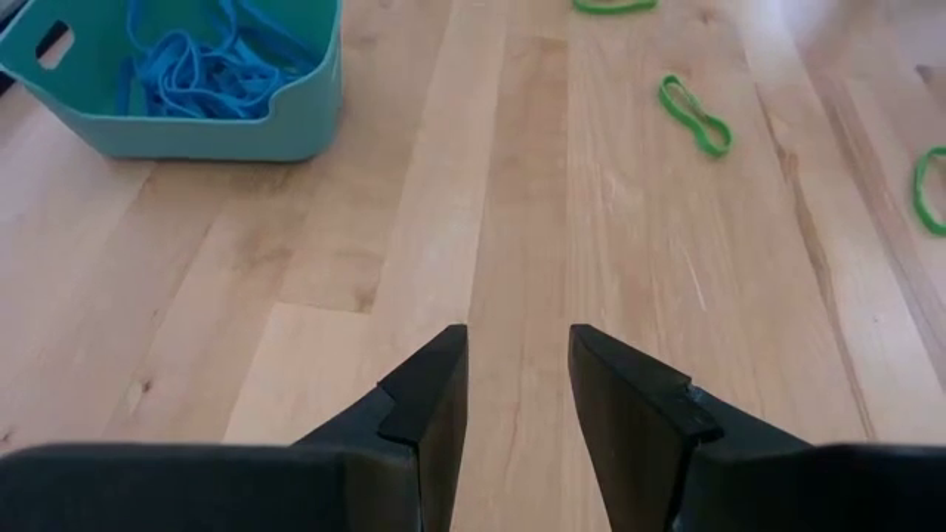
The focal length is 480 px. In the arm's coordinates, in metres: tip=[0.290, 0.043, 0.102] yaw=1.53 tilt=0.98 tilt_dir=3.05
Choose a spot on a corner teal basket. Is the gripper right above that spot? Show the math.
Corner teal basket: at (77, 87)
Where the gripper would land: (482, 470)
Gap right in the image ~ -0.228 m
Gap up in the image ~ 0.186 m
Image right, in the arm's axes = (cos(yaw), sin(yaw)) = (cos(1.53), sin(1.53)) = (0.041, 0.999)
Image up, in the arm's axes = (-sin(yaw), cos(yaw)) = (-0.999, 0.041)
Move = gap right * image right + gap up * image up = -0.228 * (0.041, 0.999) + 0.186 * (-0.999, 0.041) = (-0.195, -0.220) m
New position = tip + move = (0.290, 0.043) + (-0.195, -0.220) = (0.095, -0.177) m
Distance to move = sqrt((-0.195)**2 + (-0.220)**2) = 0.294 m
Lined up (within 0.02 m)? 0.294 >= 0.02, so no
